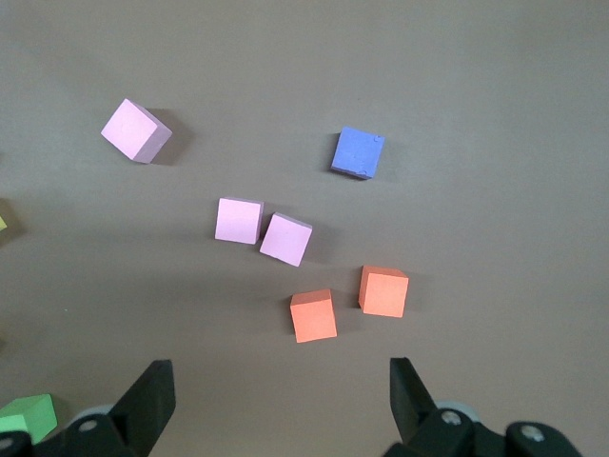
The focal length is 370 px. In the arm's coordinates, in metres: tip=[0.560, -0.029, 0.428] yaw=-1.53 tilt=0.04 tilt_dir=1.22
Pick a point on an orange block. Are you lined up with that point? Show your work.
Orange block: at (311, 308)
Where the gripper would land: (306, 245)
Error right in the picture ≈ 0.007 m
Error up in the picture ≈ -0.095 m
Picture right, in the arm's axes = (cos(yaw), sin(yaw)) = (cos(-1.53), sin(-1.53)) = (0.041, -0.999)
Picture up, in the arm's axes = (-sin(yaw), cos(yaw)) = (0.999, 0.041)
Move = error right · picture right + error up · picture up = 0.007 · (0.041, -0.999) + (-0.095) · (0.999, 0.041) = (-0.095, -0.011) m
New position = tip + move = (0.560, -0.029) + (-0.095, -0.011) = (0.465, -0.040) m
Distance to move = √((-0.095)² + (-0.011)²) = 0.096 m
Lined up (within 0.02 m)? 0.096 ≥ 0.02, so no
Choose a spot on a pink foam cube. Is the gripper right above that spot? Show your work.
Pink foam cube: at (240, 216)
Where the gripper would land: (306, 245)
Error right in the picture ≈ -0.094 m
Error up in the picture ≈ 0.043 m
Picture right, in the arm's axes = (cos(yaw), sin(yaw)) = (cos(-1.53), sin(-1.53)) = (0.041, -0.999)
Picture up, in the arm's axes = (-sin(yaw), cos(yaw)) = (0.999, 0.041)
Move = error right · picture right + error up · picture up = -0.094 · (0.041, -0.999) + 0.043 · (0.999, 0.041) = (0.039, 0.096) m
New position = tip + move = (0.560, -0.029) + (0.039, 0.096) = (0.599, 0.067) m
Distance to move = √(0.039² + 0.096²) = 0.104 m
Lined up (within 0.02 m)? 0.104 ≥ 0.02, so no
